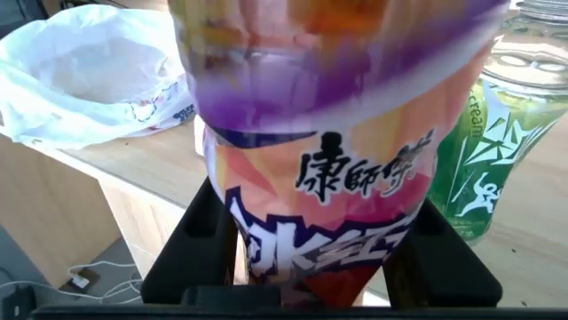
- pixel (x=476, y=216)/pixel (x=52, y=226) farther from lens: Pixel (x=52, y=226).
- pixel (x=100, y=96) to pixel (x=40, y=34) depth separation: 69 millimeters.
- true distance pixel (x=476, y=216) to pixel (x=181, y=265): 244 millimeters.
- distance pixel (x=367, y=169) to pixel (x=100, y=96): 553 millimeters.
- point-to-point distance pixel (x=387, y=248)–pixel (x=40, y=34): 559 millimeters.
